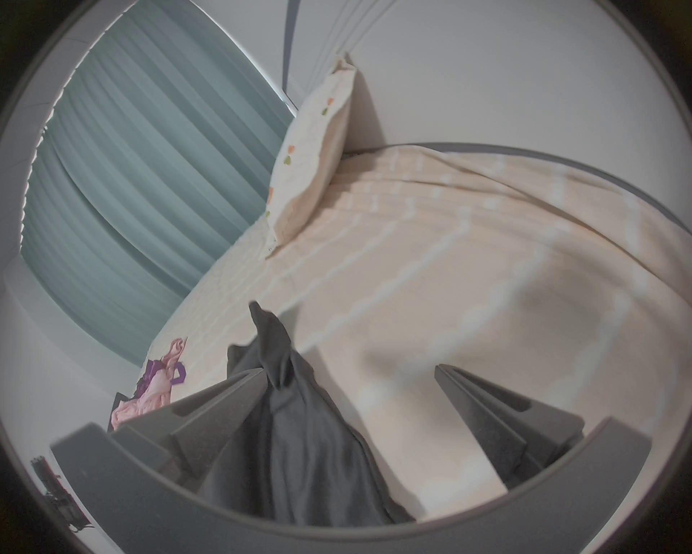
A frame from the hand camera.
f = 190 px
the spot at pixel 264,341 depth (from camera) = 169 mm
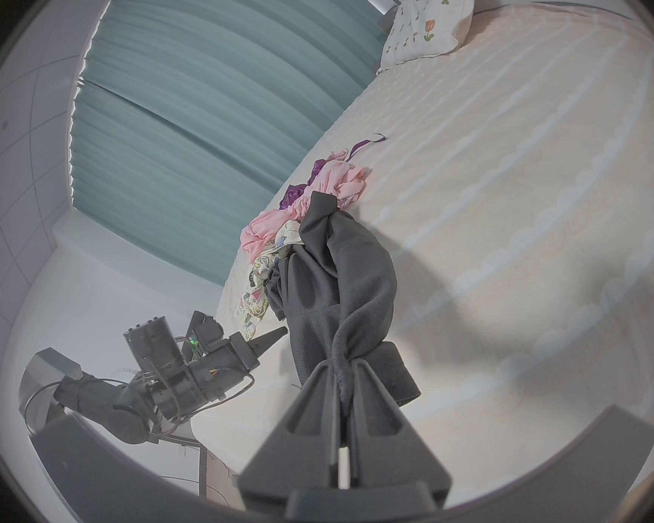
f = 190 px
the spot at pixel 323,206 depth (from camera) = 291 mm
